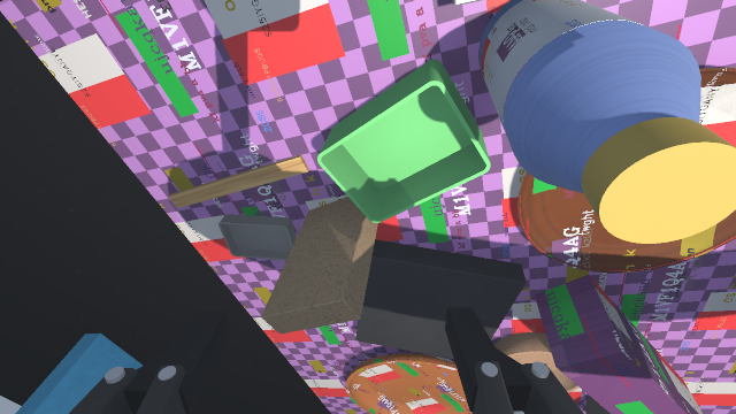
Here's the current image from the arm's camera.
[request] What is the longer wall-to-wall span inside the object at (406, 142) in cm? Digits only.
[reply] 9
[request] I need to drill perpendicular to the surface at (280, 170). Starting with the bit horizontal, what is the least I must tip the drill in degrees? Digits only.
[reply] 89
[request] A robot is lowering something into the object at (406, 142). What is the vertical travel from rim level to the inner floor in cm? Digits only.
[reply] 4
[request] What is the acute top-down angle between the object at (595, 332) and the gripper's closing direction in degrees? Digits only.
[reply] 44
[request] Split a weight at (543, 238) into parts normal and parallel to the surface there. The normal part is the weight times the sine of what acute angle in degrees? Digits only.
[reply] 66
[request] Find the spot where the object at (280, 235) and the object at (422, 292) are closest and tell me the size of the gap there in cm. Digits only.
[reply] 7
